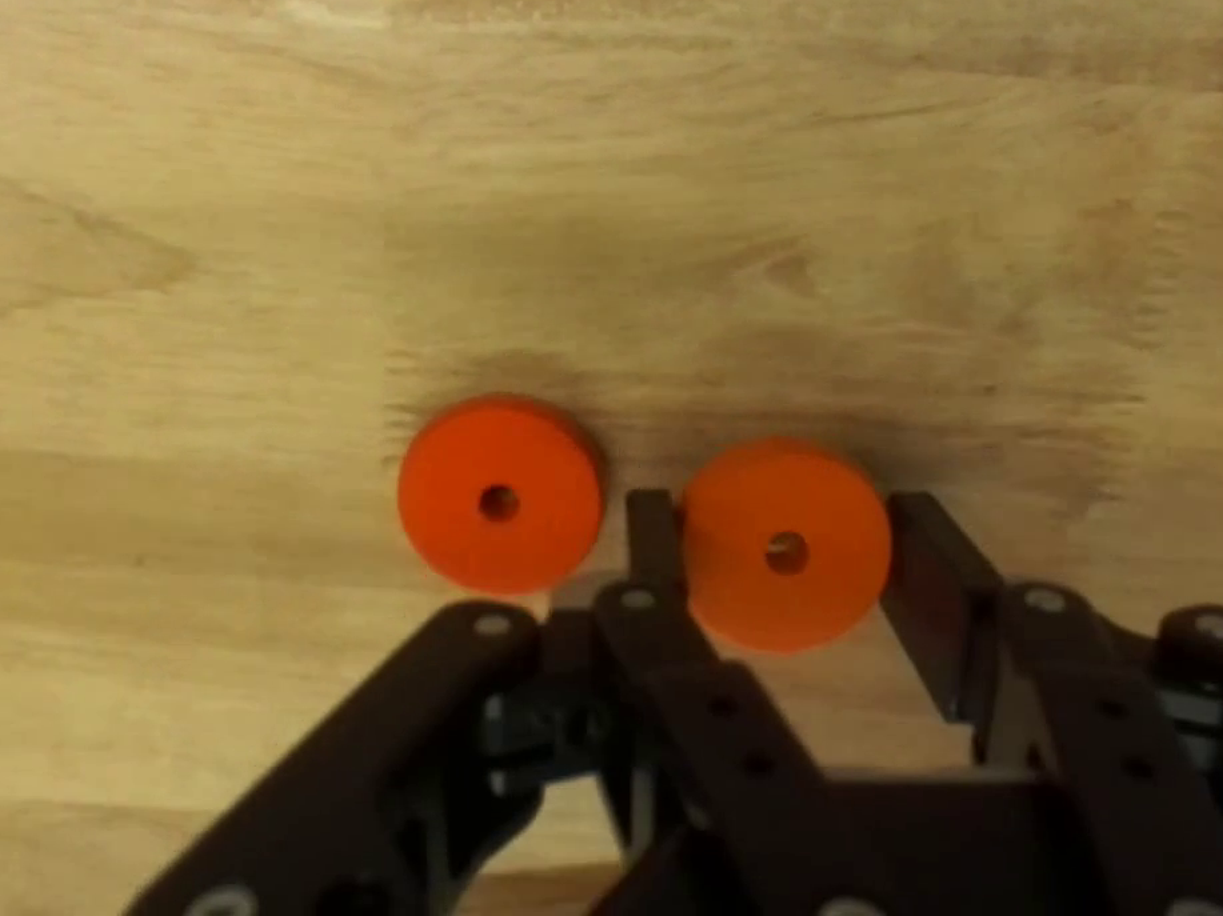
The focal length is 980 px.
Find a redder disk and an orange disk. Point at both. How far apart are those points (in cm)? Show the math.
Redder disk: pixel (531, 531), depth ≈ 17.1 cm
Orange disk: pixel (778, 596), depth ≈ 16.1 cm
Offset across the image ≈ 4.2 cm
Depth offset = 17.1 − 16.1 = 1.0 cm
Straight-line distance = √(offset across the image² + depth offset²) = √(4.2² + 1.0²) = 4.3 cm
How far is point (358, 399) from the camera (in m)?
0.174
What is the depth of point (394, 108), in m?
0.159
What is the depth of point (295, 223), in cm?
16.5
